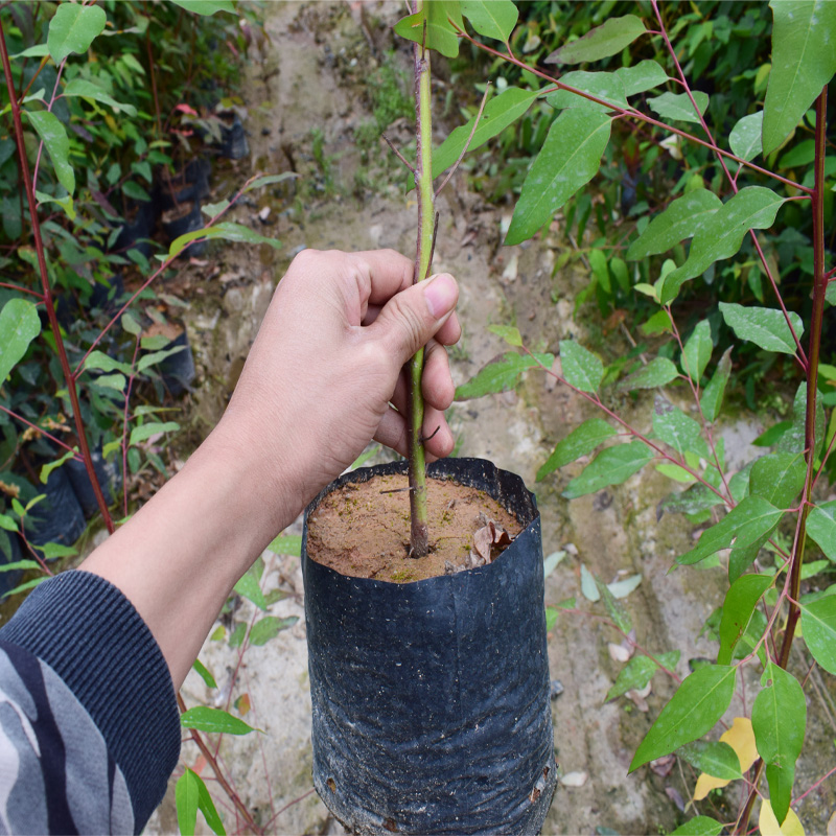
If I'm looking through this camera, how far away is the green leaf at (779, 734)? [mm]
429 mm
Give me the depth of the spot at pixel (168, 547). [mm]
471 mm
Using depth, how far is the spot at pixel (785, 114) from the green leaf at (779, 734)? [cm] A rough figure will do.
30 cm
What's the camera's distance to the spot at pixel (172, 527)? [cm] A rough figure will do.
47 cm
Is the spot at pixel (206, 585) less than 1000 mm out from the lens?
yes
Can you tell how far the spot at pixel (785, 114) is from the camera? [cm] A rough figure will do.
39 cm
